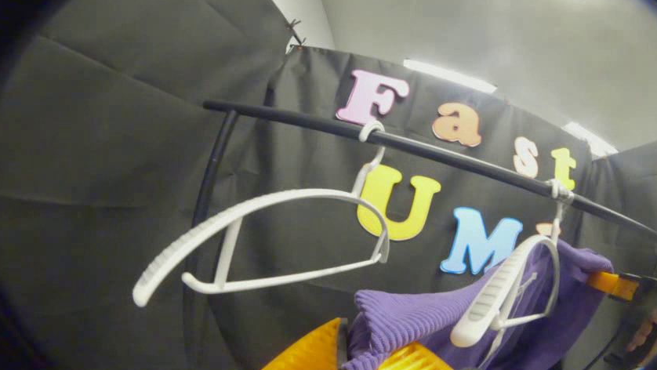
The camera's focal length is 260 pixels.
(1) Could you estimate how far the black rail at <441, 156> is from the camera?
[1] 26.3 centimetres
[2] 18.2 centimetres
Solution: [1]
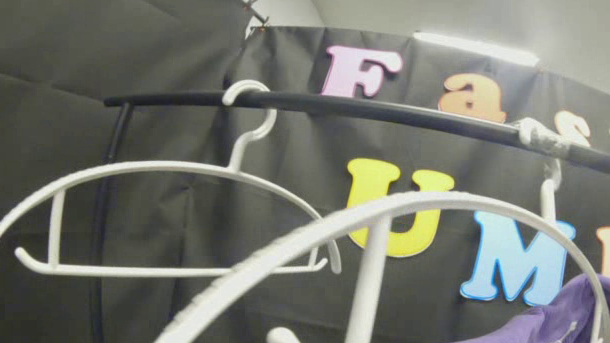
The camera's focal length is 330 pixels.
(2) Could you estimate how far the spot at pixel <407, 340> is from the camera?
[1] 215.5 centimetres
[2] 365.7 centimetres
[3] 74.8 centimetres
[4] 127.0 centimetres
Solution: [3]
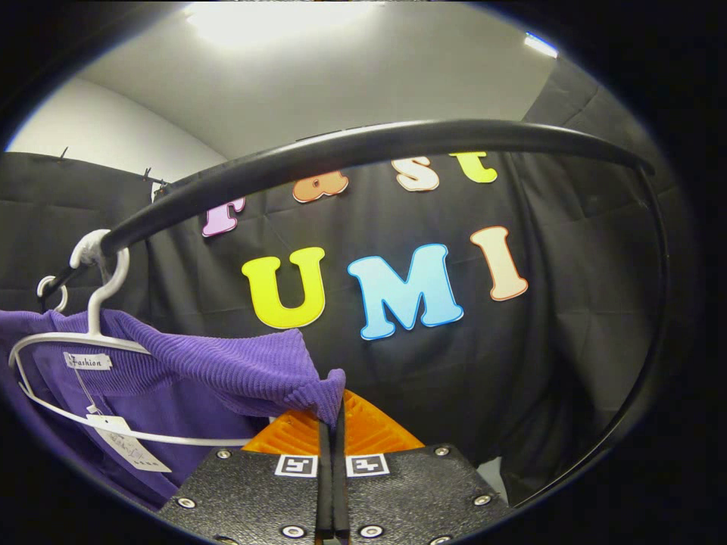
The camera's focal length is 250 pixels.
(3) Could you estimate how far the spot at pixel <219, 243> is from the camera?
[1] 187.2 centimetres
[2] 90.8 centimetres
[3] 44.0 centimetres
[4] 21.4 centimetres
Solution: [2]
